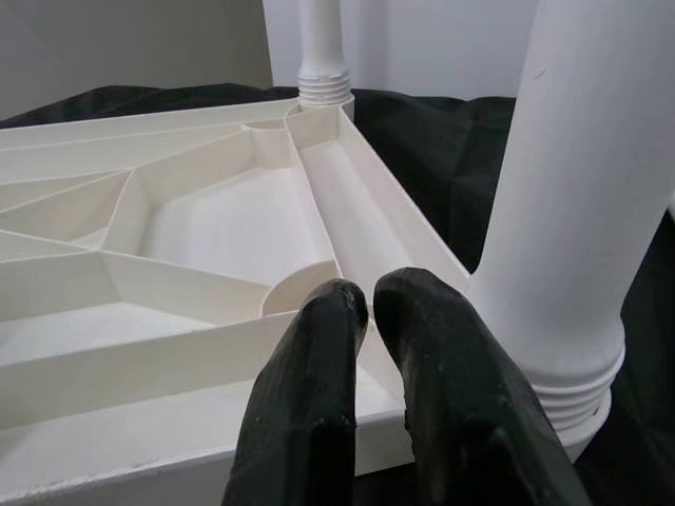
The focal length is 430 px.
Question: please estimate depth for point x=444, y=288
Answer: 8.6 centimeters

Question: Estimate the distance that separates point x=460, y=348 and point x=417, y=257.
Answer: 14.6 centimeters

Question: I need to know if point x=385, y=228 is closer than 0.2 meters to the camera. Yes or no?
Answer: no

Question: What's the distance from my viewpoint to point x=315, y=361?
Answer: 6.6 centimeters

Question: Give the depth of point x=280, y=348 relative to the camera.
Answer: 7.5 centimeters

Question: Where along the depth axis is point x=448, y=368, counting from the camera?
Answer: 6.4 centimeters

